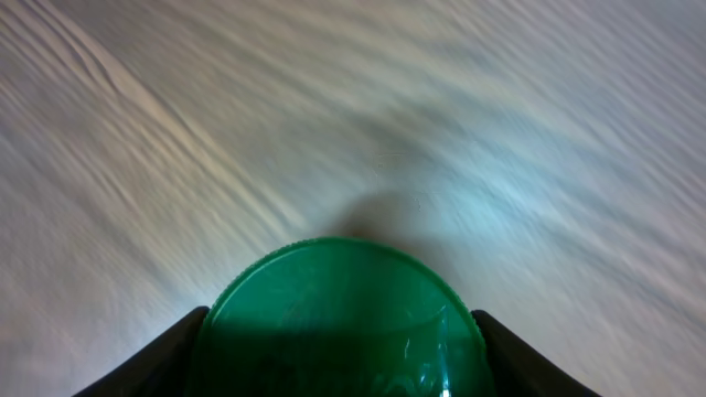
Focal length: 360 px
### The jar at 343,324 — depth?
From the viewpoint of this photo, the jar at 343,324 is 7.5 centimeters away.

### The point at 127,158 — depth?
From the viewpoint of this photo, the point at 127,158 is 19.5 centimeters away.

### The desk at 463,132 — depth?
From the viewpoint of this photo, the desk at 463,132 is 17.1 centimeters away.

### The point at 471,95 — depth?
From the viewpoint of this photo, the point at 471,95 is 17.0 centimeters away.

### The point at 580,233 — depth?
From the viewpoint of this photo, the point at 580,233 is 16.5 centimeters away.

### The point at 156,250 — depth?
From the viewpoint of this photo, the point at 156,250 is 19.4 centimeters away.

